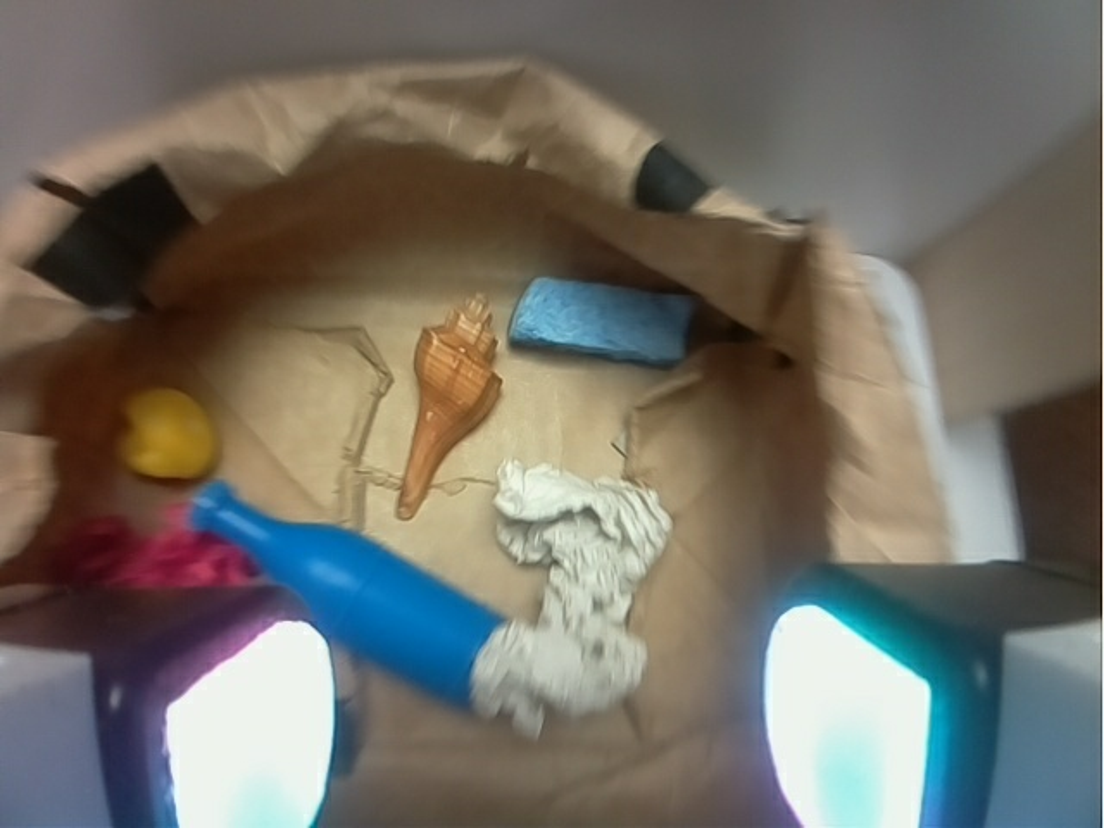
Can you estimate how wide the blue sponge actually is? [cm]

3.0 centimeters

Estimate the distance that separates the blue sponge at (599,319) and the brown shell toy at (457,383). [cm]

6.2 centimeters

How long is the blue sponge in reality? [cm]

6.8 centimeters

